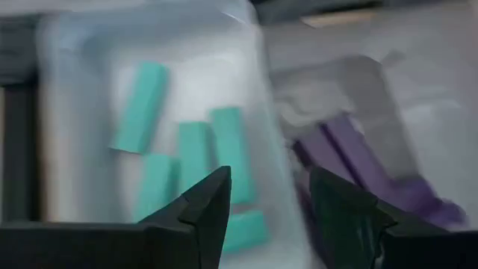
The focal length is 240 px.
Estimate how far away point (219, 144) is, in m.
0.191
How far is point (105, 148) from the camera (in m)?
0.182
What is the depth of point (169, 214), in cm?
6.6
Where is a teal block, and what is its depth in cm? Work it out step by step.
Location: (135, 133)
Edge pixels: (128, 151), (159, 64)
Apparent size = √((159 - 128)² + (151 - 64)²) = 92 px
Real size ≈ 7.8 cm
Depth = focal length × real size / apparent size = 240 × 7.8 / 92 = 20.3 cm
